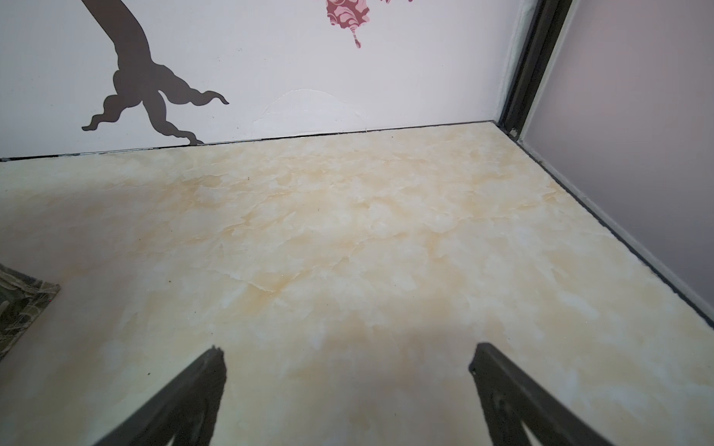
point (514,281) depth estimate (cm) = 23
point (424,427) camera distance (cm) = 16
point (64,374)–point (424,427) distance (cm) = 25
